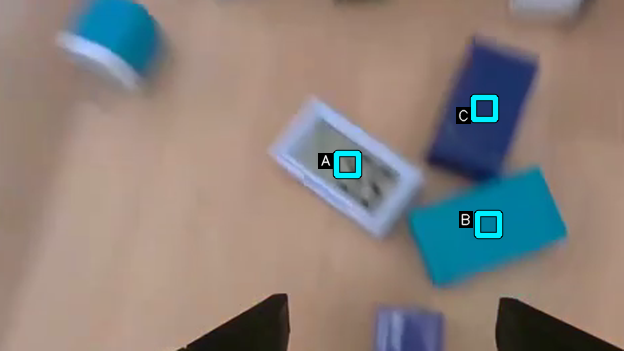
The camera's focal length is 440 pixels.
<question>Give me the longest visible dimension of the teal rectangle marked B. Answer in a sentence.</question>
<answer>The object referred to as the teal rectangle marked B is roughly 2.5in long.</answer>
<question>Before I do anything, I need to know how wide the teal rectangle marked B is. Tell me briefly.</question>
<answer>The teal rectangle marked B is approximately 1.4in in width.</answer>
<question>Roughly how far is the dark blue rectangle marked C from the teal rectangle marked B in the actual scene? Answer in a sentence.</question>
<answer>The real-world distance between the dark blue rectangle marked C and the teal rectangle marked B is approximately 2.2in.</answer>
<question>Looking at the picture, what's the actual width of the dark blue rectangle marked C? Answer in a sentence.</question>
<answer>The physical width of the dark blue rectangle marked C comes out to 1.3in.</answer>
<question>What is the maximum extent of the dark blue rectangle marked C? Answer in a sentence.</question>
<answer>Along its longest axis, the dark blue rectangle marked C measures 2.5in.</answer>
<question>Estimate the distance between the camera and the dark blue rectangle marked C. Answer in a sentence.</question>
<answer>In this image, the depth of the dark blue rectangle marked C is roughly 7.8in.</answer>
